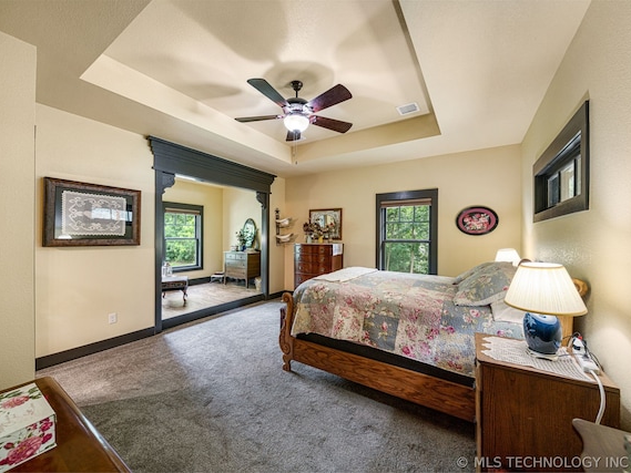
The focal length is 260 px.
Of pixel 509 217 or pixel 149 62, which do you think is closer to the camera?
pixel 149 62

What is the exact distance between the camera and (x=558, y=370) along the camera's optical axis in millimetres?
1147

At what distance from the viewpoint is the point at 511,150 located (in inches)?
142

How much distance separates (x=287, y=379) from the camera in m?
2.42

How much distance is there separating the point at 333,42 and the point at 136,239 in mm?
3096

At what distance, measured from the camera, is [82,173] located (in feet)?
9.34

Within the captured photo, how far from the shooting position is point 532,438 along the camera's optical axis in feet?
3.75

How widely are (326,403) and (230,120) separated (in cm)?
340

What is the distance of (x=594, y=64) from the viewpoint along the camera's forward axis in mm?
1399

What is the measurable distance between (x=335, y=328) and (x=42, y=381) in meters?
1.77

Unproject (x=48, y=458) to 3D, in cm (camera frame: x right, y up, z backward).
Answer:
(-80, -66, -79)

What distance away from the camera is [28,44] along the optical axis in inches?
66.8

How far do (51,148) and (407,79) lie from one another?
3.62 m

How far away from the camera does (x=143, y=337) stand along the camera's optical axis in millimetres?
3348

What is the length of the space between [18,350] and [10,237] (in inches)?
26.7

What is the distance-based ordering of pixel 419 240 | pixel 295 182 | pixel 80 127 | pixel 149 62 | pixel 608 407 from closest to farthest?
pixel 608 407 → pixel 149 62 → pixel 80 127 → pixel 419 240 → pixel 295 182

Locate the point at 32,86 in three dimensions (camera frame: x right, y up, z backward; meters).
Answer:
(-1.78, 0.95, -1.65)

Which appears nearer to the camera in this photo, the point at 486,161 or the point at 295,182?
the point at 486,161

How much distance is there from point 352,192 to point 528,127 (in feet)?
8.61

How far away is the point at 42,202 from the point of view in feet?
8.55

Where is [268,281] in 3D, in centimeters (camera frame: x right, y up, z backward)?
(-94, -92, -532)

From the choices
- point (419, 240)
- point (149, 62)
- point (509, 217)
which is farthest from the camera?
point (419, 240)

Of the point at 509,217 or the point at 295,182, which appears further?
the point at 295,182
